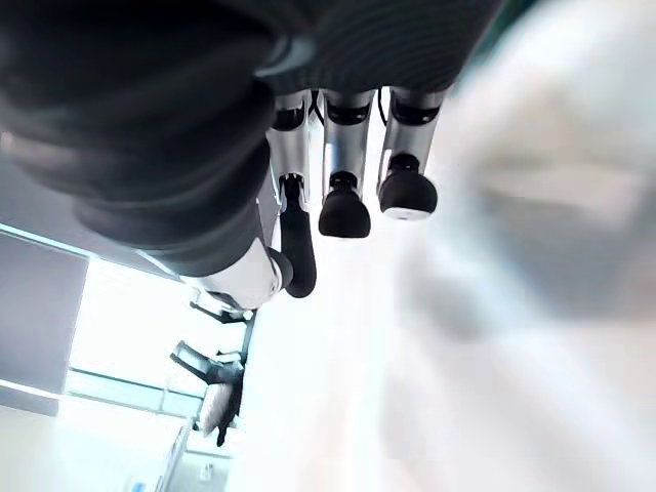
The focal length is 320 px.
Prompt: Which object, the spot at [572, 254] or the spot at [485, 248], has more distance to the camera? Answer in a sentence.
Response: Of the spot at [572, 254] and the spot at [485, 248], the one sitting further away is the spot at [485, 248].

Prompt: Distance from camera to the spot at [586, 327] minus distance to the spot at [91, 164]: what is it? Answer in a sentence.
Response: Subtracting the depth of the spot at [91, 164] from that of the spot at [586, 327] gives 42 millimeters.

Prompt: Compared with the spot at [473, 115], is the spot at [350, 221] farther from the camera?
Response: Nope

